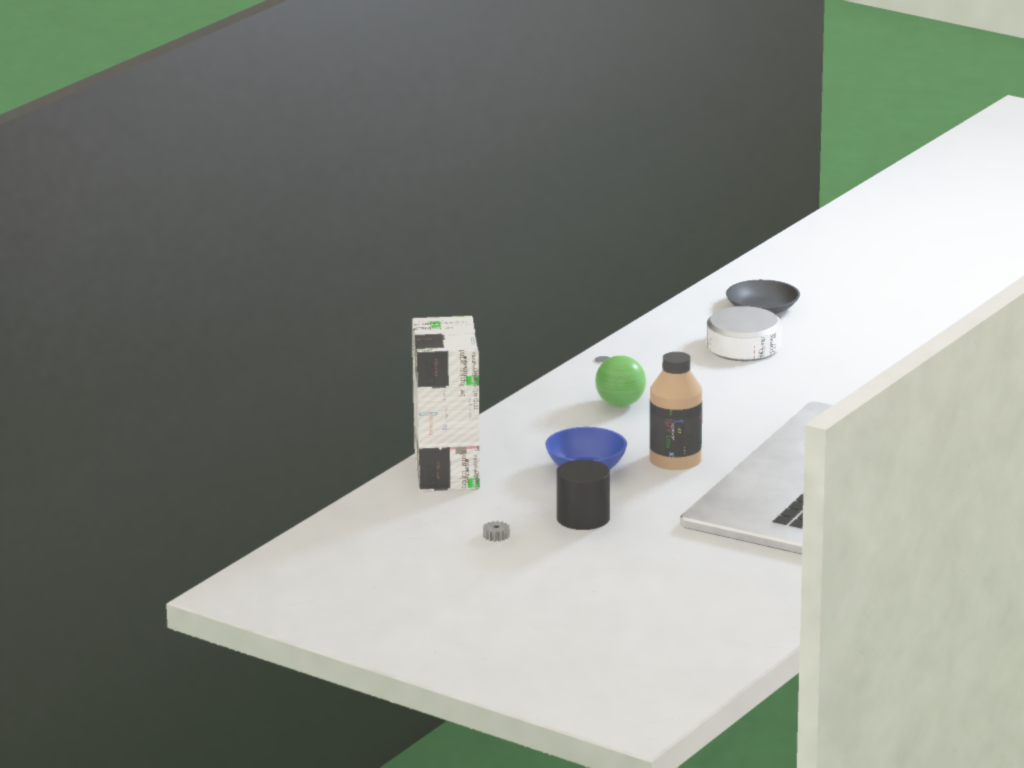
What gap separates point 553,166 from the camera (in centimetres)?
473.9

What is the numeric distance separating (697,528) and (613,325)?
1.078m

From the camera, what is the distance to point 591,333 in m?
4.908

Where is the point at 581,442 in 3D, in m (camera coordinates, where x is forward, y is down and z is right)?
(4.063, 0.063, 0.074)

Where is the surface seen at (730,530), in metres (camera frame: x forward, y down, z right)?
(3.878, 0.150, 0.223)

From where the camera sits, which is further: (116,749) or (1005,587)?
(116,749)

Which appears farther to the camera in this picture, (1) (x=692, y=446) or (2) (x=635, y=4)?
(2) (x=635, y=4)

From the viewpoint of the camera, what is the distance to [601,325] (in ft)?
16.157

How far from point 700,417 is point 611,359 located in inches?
6.99

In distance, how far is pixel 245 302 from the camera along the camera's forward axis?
4.261m

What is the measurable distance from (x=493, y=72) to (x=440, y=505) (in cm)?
79.6

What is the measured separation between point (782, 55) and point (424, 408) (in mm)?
1378

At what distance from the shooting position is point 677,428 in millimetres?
4014

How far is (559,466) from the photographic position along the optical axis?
3.916 m

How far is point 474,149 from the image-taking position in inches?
180.34

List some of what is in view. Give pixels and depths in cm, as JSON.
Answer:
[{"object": "can", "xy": [743, 333], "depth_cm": 428.0}, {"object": "box", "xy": [446, 403], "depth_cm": 395.2}]

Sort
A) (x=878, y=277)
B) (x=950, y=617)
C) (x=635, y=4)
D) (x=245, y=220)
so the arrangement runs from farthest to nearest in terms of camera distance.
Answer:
(x=635, y=4), (x=878, y=277), (x=245, y=220), (x=950, y=617)

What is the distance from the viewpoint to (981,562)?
354.0cm
